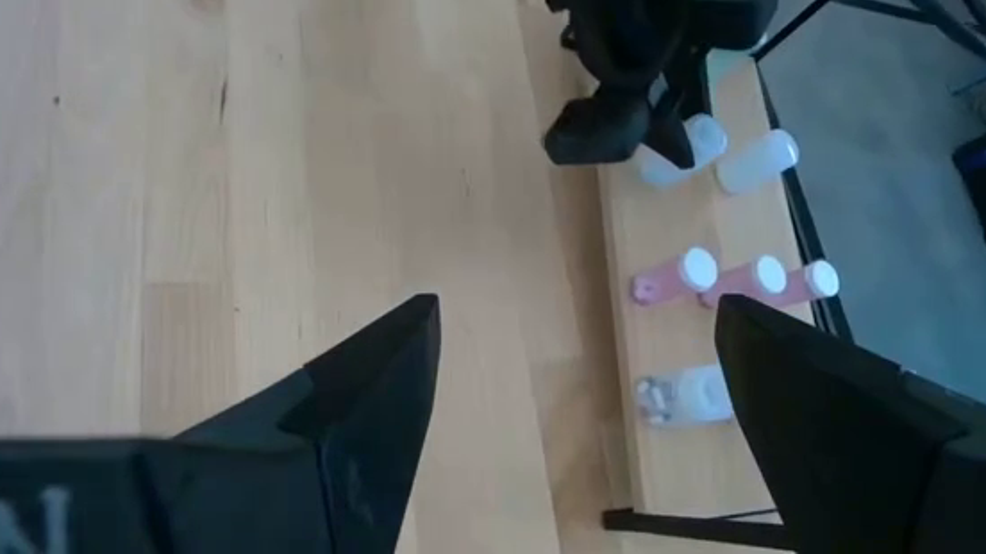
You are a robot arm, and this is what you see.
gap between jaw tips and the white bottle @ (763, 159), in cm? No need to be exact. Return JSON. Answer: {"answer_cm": 40}
